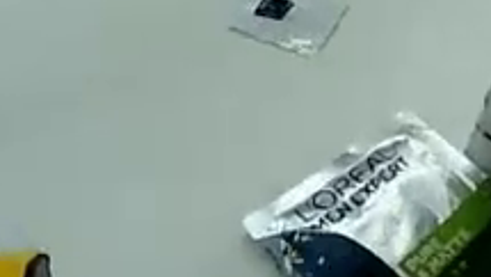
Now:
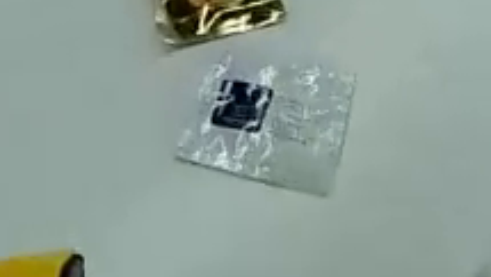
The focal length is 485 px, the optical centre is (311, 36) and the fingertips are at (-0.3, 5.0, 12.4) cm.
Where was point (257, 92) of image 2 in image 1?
[285, 2]
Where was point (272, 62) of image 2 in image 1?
out of view
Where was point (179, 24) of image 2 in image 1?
out of view
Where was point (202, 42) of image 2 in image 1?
out of view
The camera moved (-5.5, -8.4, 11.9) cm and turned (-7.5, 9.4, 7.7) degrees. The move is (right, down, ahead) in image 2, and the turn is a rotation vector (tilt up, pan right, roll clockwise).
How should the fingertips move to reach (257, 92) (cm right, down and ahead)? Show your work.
Same point in image 1: (285, 2)
Lens distortion: small
Without the rotation = (285, 2) rotated by (7.5, -9.4, -7.7) degrees = (194, -55)
Disparity in y = -55 - 92 = -147 px
Pixels from centre = -55 - 36 = -91 px
Depth = (focal length · move down - pixels from centre · move ahead) / disparity = (485 · (-8.4) - (-91) · 11.9) / (-147) = (-4074 - (-1082.9)) / (-147) = -2991.1 / (-147) = 20.3 cm
Right of the camera = (x - centre x) · depth / focal length = (257 - 311) · 20.3 / 485 = -2.3 cm
Down from the camera = (y - centre y) · depth / focal length = (92 - 36) · 20.3 / 485 = 2.3 cm
From the fingertips = (right, down, depth) - fingertips = (-2.3, 2.3, 20.3) - (-0.3, 5.0, 12.4) = (-2.0, -2.7, 7.9) cm
Between the fingers? no
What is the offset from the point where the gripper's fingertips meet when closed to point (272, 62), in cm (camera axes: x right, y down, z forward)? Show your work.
Same point in image 1: out of view, so can't triangulate
Depth ≈ 22.1 cm
Right of the camera = (x - centre x) · depth / focal length = (272 - 311) · 22.1 / 485 = -1.8 cm
Down from the camera = (y - centre y) · depth / focal length = (62 - 36) · 22.1 / 485 = 1.2 cm
From the fingertips = (right, down, depth) - fingertips = (-1.8, 1.2, 22.1) - (-0.3, 5.0, 12.4) = (-1.5, -3.8, 9.7) cm
Between the fingers? no
